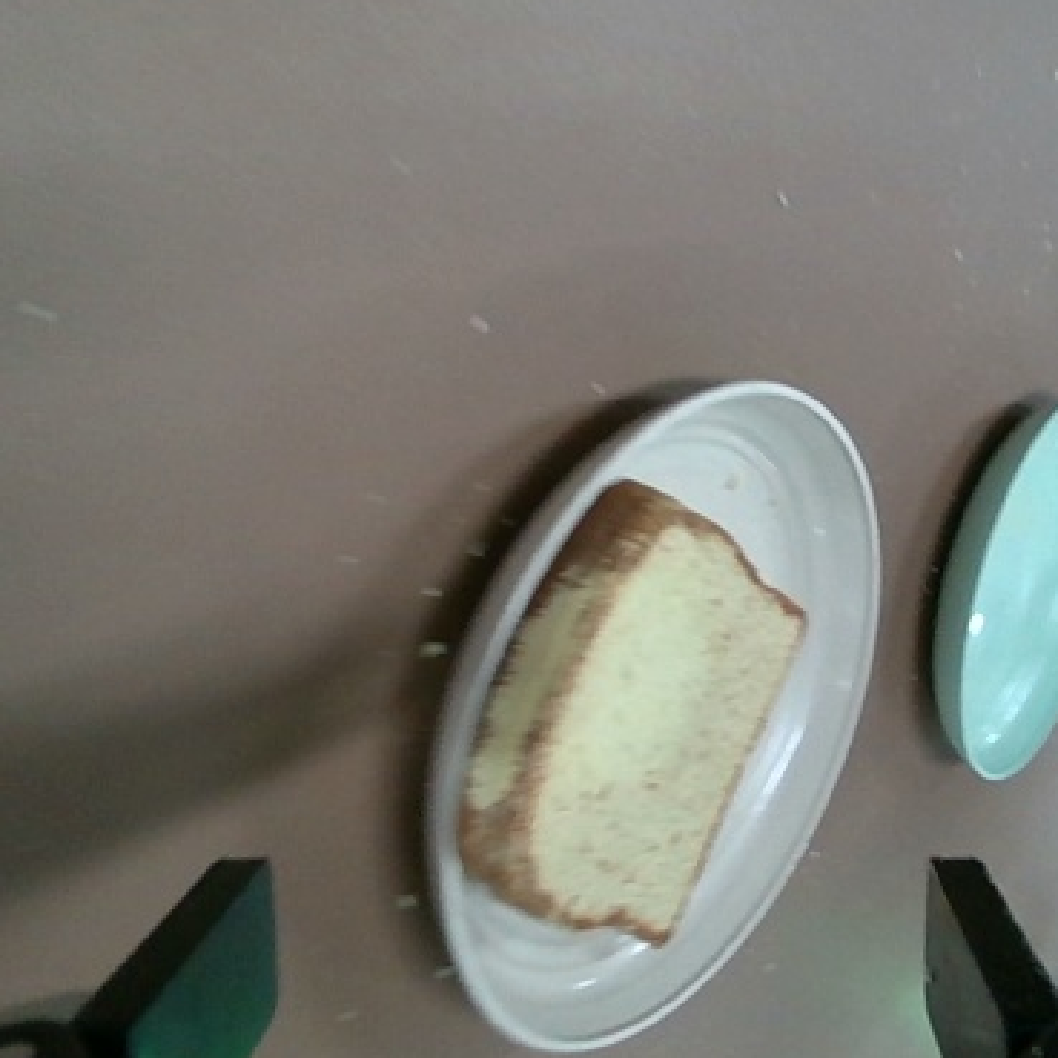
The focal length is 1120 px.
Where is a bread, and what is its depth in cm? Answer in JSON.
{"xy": [632, 712], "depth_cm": 27.0}
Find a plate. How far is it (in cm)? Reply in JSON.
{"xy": [824, 517], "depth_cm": 38.1}
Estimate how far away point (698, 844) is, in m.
0.306
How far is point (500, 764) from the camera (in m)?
0.243
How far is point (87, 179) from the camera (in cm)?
18.8
